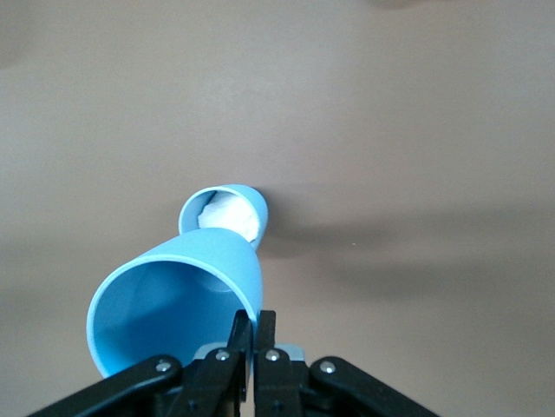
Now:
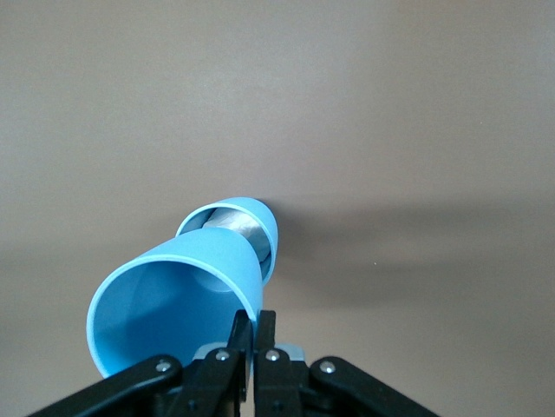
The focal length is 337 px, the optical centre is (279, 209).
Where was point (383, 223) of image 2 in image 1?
[361, 209]
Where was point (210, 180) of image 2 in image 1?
[212, 171]
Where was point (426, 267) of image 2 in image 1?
[398, 247]
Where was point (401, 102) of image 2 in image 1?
[376, 104]
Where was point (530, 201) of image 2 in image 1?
[488, 190]
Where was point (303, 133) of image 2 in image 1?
[292, 130]
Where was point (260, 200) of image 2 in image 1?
[254, 187]
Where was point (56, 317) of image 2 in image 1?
[80, 290]
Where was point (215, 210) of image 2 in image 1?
[215, 195]
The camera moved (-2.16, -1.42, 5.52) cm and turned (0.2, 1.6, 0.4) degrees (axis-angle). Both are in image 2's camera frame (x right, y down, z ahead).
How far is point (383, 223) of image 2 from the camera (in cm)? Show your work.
Same point in image 1: (361, 209)
Lens distortion: small
Without the rotation = (361, 209) rotated by (-0.2, -1.6, -0.4) degrees = (351, 210)
Parallax in x = 351 − 383 = -32 px
Pixels from centre = 351 − 279 = 72 px
Depth = (focal length × move right − pixels from centre × move ahead) / parallax = (337 × (-2.16) − 72 × 5.52) / (-32) = (-727.92 − 397.44) / (-32) = -1125.36 / (-32) = 35.2 cm
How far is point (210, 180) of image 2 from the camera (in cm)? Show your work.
Same point in image 1: (212, 171)
Lens distortion: small
Without the rotation = (212, 171) rotated by (-0.2, -1.6, -0.4) degrees = (202, 172)
Parallax in x = 202 − 210 = -8 px, too small to triangulate
Depth ≈ 35.7 cm
